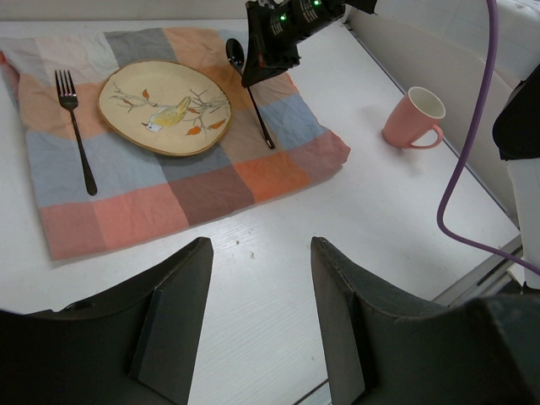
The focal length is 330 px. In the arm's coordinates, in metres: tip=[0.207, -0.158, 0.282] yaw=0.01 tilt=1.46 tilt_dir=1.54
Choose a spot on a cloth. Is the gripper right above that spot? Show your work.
Cloth: pixel (153, 196)
Spot straight below the gripper: (193, 348)
Gap right in the picture ≈ -0.076 m
Gap up in the picture ≈ 0.188 m
Picture right, in the arm's axes = (cos(yaw), sin(yaw)) = (cos(0.01), sin(0.01)) = (1.000, 0.010)
Picture up, in the arm's axes = (-sin(yaw), cos(yaw)) = (-0.010, 1.000)
Move = gap right * picture right + gap up * picture up = -0.076 * (1.000, 0.010) + 0.188 * (-0.010, 1.000) = (-0.078, 0.187) m
Target = tip + move = (0.207, -0.158) + (-0.078, 0.187) = (0.129, 0.029) m
Length of the move = sqrt((-0.078)^2 + 0.187^2) = 0.203 m
Lined up (within 0.02 m)? 0.203 >= 0.02, so no
